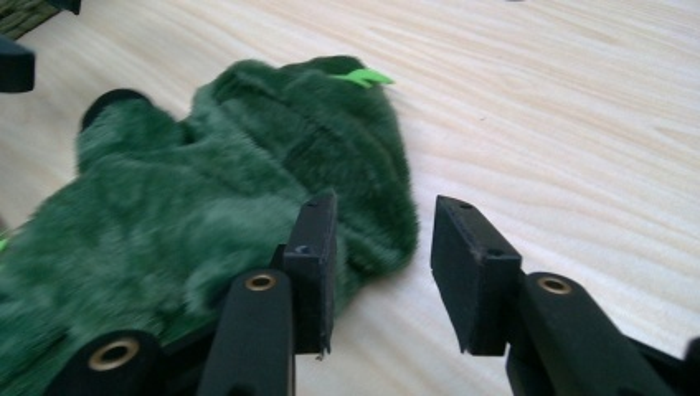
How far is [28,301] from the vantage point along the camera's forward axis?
5.08 inches

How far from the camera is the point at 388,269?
0.511ft

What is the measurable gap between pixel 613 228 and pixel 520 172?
0.155ft

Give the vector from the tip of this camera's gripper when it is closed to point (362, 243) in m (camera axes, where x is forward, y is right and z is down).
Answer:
(0.040, -0.003, 0.013)

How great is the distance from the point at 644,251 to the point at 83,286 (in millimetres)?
230

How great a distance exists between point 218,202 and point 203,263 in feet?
0.091

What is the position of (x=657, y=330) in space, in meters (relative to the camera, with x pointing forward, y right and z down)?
(0.143, 0.123, 0.053)

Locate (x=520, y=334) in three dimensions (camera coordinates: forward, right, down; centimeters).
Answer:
(6.7, 3.2, 2.6)

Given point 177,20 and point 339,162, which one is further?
point 177,20

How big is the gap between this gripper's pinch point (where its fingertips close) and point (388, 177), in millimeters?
45

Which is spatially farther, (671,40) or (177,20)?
(177,20)

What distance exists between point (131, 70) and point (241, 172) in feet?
0.526

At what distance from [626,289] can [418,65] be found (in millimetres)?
161

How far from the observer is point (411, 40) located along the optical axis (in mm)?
236

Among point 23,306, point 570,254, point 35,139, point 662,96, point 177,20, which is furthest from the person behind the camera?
point 177,20

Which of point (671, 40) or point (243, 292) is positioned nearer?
point (243, 292)

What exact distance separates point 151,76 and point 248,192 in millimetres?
158

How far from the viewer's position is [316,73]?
0.166 metres

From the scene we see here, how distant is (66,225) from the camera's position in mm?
139

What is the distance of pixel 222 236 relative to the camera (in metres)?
0.121

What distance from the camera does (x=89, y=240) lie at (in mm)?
137

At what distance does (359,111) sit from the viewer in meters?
0.164

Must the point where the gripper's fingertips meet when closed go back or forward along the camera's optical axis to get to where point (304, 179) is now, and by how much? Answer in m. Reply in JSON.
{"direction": "forward", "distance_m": 0.049}

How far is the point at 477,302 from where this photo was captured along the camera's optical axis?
7.1 cm

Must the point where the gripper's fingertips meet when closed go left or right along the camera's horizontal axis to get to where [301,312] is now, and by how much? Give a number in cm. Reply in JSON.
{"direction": "left", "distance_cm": 1.9}

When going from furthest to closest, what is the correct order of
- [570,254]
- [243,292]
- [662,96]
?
[662,96] > [570,254] > [243,292]

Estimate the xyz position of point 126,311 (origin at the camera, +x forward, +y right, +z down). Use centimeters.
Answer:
(13.4, -8.4, 4.3)
